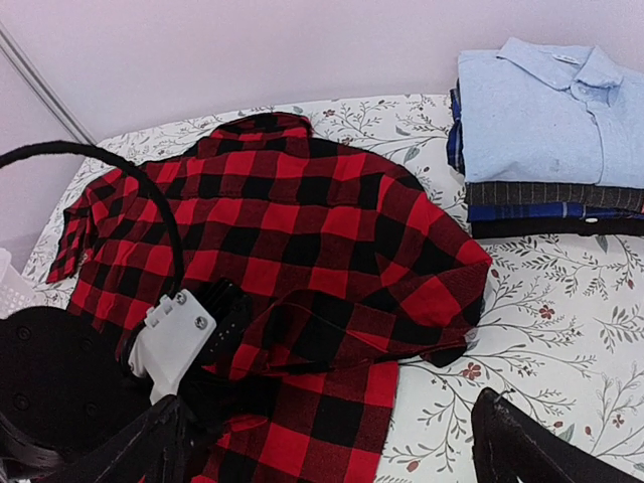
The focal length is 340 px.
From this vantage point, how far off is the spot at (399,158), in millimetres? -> 407
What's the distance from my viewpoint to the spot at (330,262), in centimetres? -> 34.8
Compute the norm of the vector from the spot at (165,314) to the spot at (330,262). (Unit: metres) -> 0.189
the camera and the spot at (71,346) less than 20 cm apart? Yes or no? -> yes
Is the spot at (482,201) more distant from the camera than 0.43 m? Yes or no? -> no
